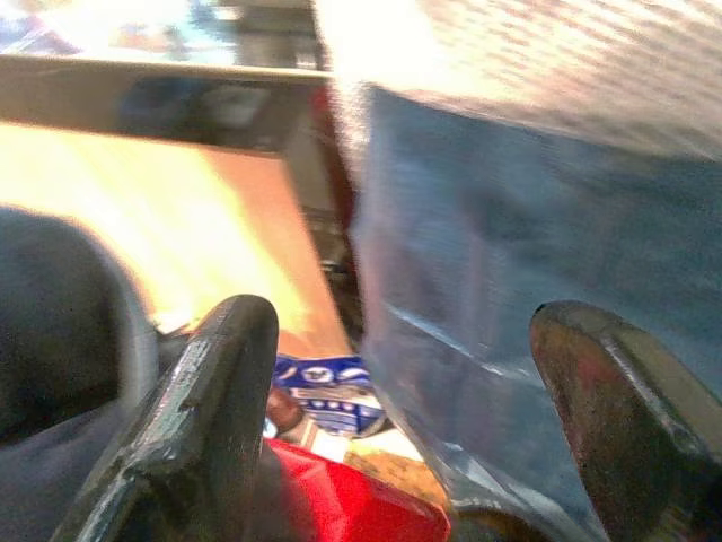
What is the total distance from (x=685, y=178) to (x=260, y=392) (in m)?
0.18

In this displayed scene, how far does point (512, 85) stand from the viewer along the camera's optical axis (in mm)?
180

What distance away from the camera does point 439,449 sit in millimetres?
530

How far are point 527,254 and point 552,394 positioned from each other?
173mm

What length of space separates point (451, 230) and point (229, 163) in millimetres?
328

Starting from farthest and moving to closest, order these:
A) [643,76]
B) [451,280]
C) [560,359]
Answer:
1. [451,280]
2. [643,76]
3. [560,359]

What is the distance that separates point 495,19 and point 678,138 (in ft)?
0.26

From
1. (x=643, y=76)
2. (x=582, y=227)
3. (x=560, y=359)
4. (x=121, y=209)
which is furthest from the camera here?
(x=121, y=209)

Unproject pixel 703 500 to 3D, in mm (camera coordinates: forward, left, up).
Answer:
(53, -39, -27)

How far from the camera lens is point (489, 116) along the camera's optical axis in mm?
198

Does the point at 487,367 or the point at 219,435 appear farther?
the point at 487,367

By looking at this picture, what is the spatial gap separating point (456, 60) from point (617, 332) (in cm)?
14.3

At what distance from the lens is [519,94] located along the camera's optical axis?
0.18 m

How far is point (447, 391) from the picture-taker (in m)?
0.42

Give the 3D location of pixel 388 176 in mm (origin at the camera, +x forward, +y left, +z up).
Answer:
(288, -15, 59)

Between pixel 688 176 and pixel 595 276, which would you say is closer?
pixel 688 176

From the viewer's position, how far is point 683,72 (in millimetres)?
149

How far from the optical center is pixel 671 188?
0.18m

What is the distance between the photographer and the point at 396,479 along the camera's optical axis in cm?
79.4

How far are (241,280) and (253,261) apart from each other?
0.255 ft

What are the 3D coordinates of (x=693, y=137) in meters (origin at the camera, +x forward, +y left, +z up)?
(0.165, -0.119, 0.048)

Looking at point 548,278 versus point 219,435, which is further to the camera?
point 548,278

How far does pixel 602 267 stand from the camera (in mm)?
234
